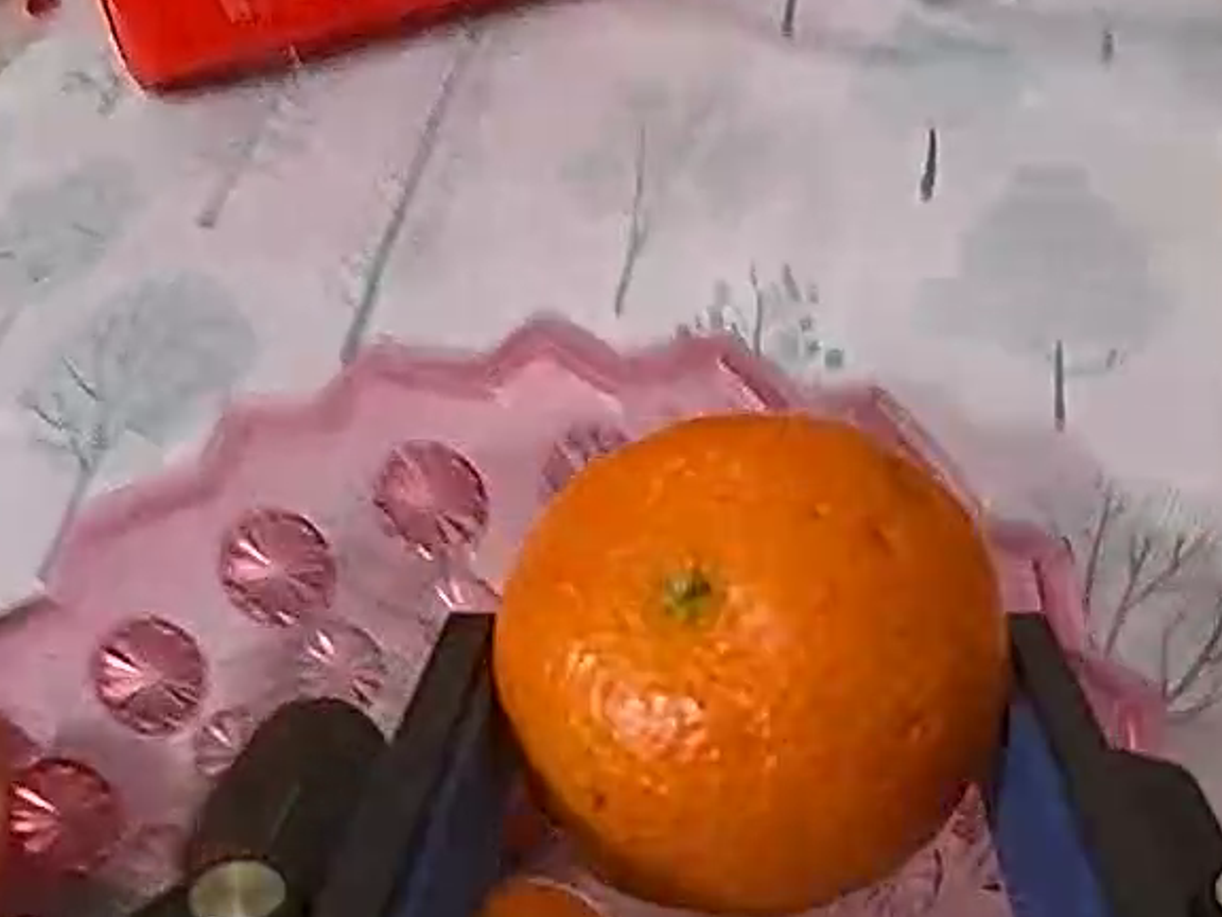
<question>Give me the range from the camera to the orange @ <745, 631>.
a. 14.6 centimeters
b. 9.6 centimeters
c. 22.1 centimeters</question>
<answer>b</answer>
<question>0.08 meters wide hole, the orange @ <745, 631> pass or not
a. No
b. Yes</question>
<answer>b</answer>
